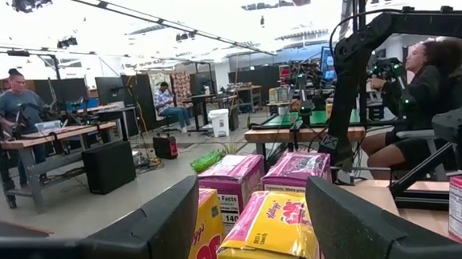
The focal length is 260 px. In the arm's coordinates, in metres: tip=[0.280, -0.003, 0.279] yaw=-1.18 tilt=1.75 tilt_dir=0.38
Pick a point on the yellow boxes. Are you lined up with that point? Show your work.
Yellow boxes: at (275, 236)
Where the gripper would land if lowered straight down: (261, 250)
Gap right in the picture ≈ 0.008 m
Gap up in the picture ≈ 0.008 m
Picture right, in the arm's axes = (cos(yaw), sin(yaw)) = (cos(-1.18), sin(-1.18)) = (0.381, -0.925)
Picture up, in the arm's axes = (-sin(yaw), cos(yaw)) = (0.925, 0.381)
Move = gap right × picture right + gap up × picture up = 0.008 × (0.381, -0.925) + 0.008 × (0.925, 0.381) = (0.010, -0.004) m
New position = tip + move = (0.280, -0.003) + (0.010, -0.004) = (0.290, -0.007) m
Distance to move = √(0.010² + (-0.004)²) = 0.011 m
Lined up (within 0.02 m)? 0.011 < 0.02, so yes
